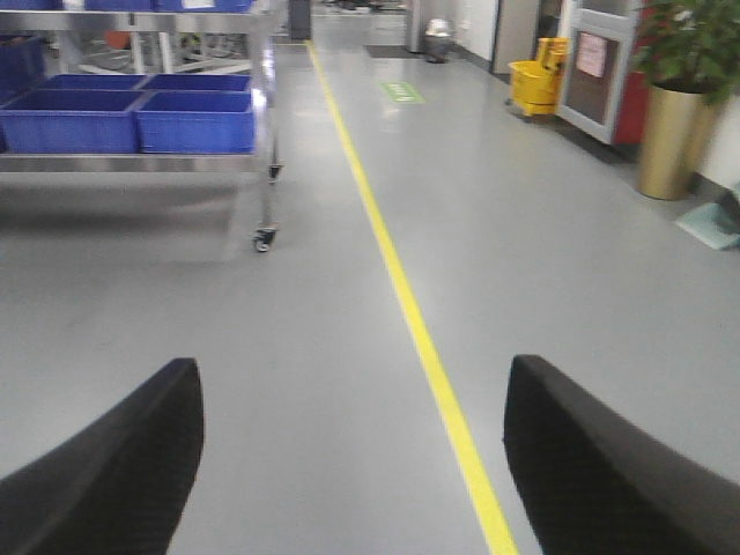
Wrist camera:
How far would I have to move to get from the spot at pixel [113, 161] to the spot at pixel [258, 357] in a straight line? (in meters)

Roughly 0.90 m.

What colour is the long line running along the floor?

Yellow

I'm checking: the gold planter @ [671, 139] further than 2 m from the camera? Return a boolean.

True

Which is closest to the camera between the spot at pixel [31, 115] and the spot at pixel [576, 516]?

The spot at pixel [576, 516].

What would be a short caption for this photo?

Indoor walkway beside a storage rack

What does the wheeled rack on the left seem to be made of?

It seems to be made of shiny metal, probably steel.

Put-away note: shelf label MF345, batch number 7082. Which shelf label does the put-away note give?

MF345

